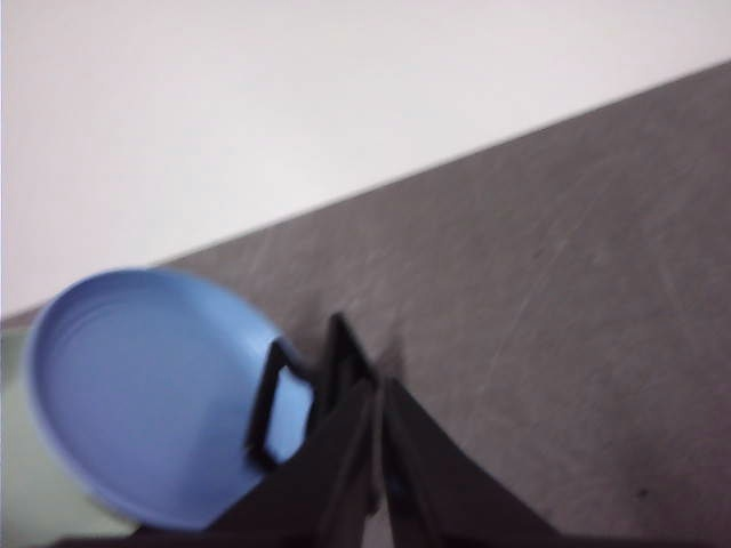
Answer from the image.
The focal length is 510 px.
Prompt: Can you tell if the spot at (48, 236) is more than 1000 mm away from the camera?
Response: nope

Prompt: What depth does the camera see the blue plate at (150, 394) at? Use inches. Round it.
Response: approx. 14 in

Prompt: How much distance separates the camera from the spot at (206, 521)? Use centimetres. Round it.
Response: approx. 30 cm

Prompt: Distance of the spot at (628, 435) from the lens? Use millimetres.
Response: approx. 305 mm

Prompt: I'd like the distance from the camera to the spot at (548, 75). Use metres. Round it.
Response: approx. 0.66 m

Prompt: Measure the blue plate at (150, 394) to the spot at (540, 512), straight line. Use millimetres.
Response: approx. 255 mm

